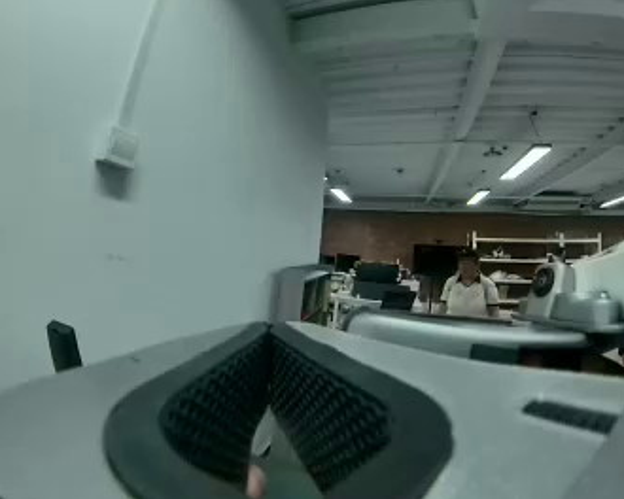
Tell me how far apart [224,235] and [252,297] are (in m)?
0.401

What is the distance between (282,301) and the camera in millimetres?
1538

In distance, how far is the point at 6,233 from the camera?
1.175 ft

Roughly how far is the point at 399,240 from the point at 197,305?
529.2cm

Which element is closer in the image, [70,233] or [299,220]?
[70,233]

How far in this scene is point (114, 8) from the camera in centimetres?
43.7

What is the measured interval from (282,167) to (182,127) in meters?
0.819

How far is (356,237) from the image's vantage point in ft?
18.846

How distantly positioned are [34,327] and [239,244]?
0.818 metres

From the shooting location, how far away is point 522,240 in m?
5.504

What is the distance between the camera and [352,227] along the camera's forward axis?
5761mm

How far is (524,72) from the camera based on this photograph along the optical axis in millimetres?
1822

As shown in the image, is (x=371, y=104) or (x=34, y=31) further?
(x=371, y=104)

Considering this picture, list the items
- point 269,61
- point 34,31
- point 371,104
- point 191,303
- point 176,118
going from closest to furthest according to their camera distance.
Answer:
point 34,31, point 176,118, point 191,303, point 269,61, point 371,104

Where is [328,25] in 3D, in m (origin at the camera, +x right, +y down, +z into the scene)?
(0.139, -1.357, 1.418)

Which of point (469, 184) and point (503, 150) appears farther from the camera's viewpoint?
point (469, 184)

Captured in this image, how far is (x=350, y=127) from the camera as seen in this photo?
3180mm

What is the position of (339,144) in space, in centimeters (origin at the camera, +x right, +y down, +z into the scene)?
(39.7, -141.2, 370.3)

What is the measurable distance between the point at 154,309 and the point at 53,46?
727 mm

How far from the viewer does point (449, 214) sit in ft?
18.861

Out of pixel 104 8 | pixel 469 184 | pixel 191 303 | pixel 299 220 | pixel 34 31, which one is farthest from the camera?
pixel 469 184

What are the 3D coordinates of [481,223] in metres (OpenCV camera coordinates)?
(3.576, -0.427, 5.711)

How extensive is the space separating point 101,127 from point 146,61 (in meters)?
0.247
